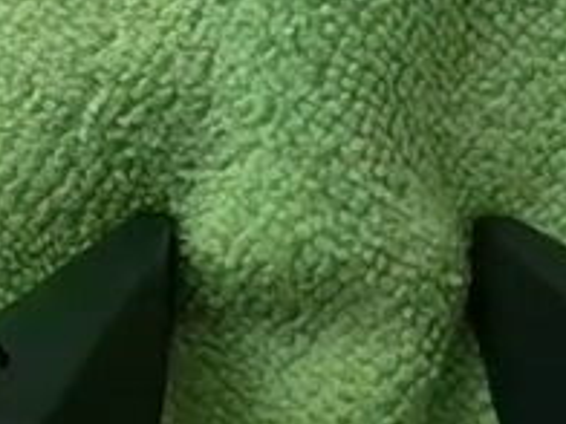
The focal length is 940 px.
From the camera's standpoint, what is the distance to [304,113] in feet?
0.317

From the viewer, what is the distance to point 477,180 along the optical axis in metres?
0.103

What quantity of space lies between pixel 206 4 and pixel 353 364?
0.041 m

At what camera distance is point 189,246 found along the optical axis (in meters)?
0.101

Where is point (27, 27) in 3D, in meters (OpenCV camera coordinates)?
(-0.028, -0.020, 0.098)

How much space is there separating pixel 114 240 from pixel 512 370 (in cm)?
4.2

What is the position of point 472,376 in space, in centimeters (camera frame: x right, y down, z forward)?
(2.0, 1.7, 10.4)

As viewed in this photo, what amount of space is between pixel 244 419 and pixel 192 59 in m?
0.039

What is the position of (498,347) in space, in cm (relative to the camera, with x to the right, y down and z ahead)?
(2.2, 1.4, 10.0)

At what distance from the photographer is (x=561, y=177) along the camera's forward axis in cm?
10.1

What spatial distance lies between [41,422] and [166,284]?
0.035 meters

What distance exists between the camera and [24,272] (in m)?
0.101

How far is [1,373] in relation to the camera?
0.222 ft

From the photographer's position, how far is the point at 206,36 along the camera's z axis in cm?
9.7

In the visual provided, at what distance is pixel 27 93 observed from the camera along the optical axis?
97 mm

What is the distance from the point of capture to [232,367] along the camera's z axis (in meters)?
0.103
